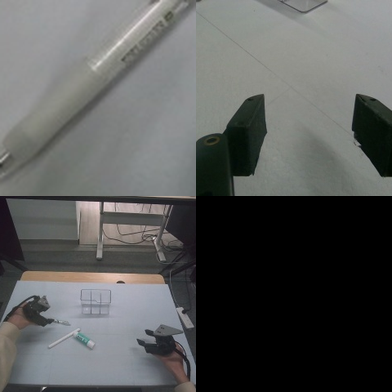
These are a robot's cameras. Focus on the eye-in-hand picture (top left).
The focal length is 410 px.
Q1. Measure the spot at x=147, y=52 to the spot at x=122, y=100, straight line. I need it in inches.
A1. Approx. 0.7 in.

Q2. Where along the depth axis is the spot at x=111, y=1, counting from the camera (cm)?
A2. Approx. 14.3 cm.

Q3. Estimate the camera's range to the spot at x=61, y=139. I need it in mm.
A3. Approx. 142 mm.

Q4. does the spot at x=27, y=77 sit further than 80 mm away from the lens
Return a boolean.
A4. True

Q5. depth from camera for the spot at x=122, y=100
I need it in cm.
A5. Approx. 14.1 cm.

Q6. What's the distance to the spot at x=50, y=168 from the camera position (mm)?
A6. Approx. 142 mm.

